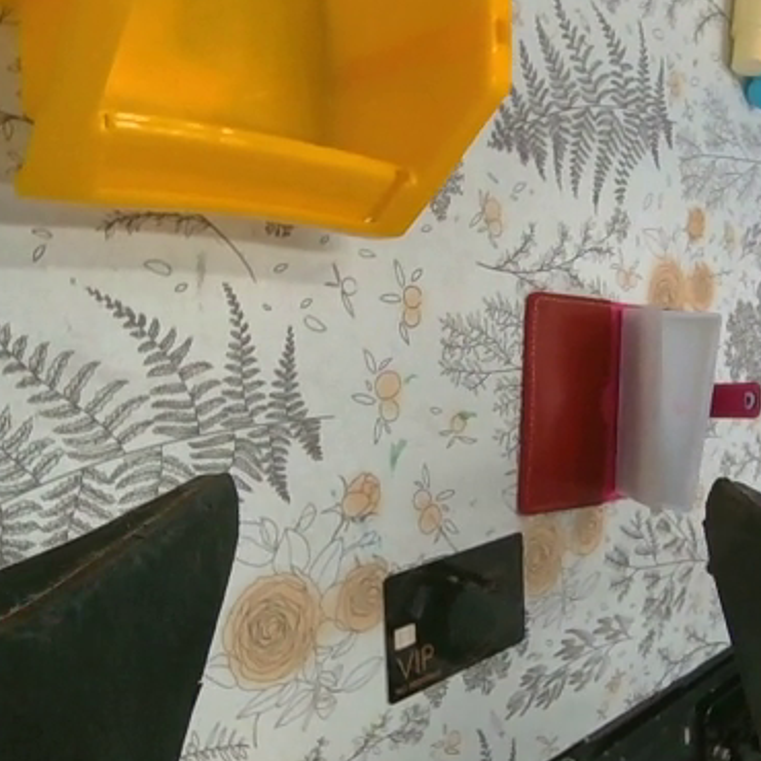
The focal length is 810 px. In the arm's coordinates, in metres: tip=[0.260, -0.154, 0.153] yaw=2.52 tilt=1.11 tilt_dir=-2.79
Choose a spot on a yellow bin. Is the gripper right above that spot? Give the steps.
Yellow bin: pixel (229, 58)
Going straight down, the gripper lands at: (128, 444)
Offset right in the picture ≈ 0.031 m
Offset up in the picture ≈ 0.122 m
Picture right, in the arm's axes = (cos(yaw), sin(yaw)) = (cos(2.52), sin(2.52)) = (-0.813, 0.582)
Picture up, in the arm's axes = (-sin(yaw), cos(yaw)) = (-0.582, -0.813)
Move = offset right × picture right + offset up × picture up = 0.031 × (-0.813, 0.582) + 0.122 × (-0.582, -0.813) = (-0.096, -0.081) m
Goal = tip + move = (0.260, -0.154) + (-0.096, -0.081) = (0.164, -0.235) m
Length of the move = √((-0.096)² + (-0.081)²) = 0.126 m
Lined up (within 0.02 m)? 0.126 ≥ 0.02, so no
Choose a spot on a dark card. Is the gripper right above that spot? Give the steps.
Dark card: pixel (451, 607)
Going straight down, the gripper lands at: (128, 444)
Offset right in the picture ≈ 0.139 m
Offset up in the picture ≈ -0.080 m
Picture right, in the arm's axes = (cos(yaw), sin(yaw)) = (cos(2.52), sin(2.52)) = (-0.813, 0.582)
Picture up, in the arm's axes = (-sin(yaw), cos(yaw)) = (-0.582, -0.813)
Move = offset right × picture right + offset up × picture up = 0.139 × (-0.813, 0.582) + (-0.080) × (-0.582, -0.813) = (-0.066, 0.146) m
Goal = tip + move = (0.260, -0.154) + (-0.066, 0.146) = (0.194, -0.008) m
Length of the move = √((-0.066)² + 0.146²) = 0.160 m
Lined up (within 0.02 m)? 0.160 ≥ 0.02, so no
